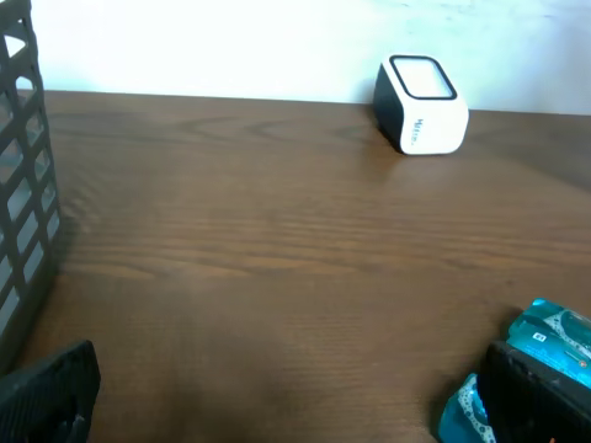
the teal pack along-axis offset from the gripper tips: 9.1cm
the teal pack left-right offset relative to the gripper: Right: 14.5cm
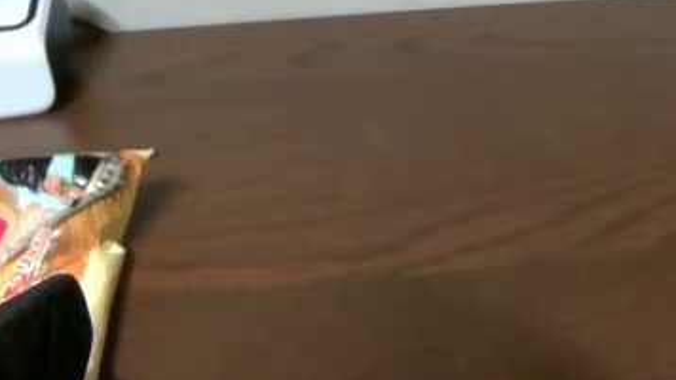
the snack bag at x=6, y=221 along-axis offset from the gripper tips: 17.0cm
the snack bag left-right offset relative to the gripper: Left: 18.4cm
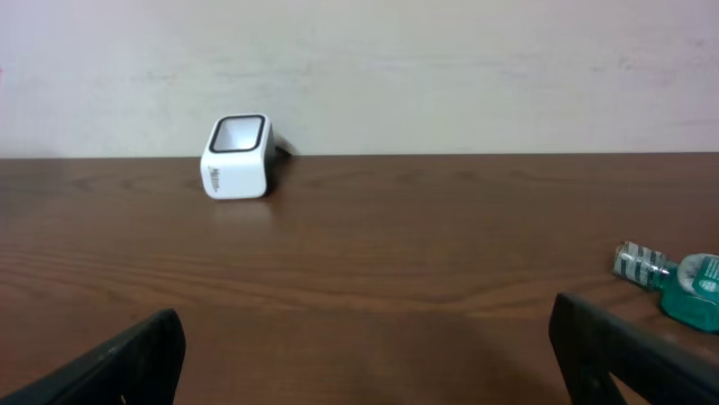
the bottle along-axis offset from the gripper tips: 16.3cm
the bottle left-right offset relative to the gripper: Right: 25.9cm
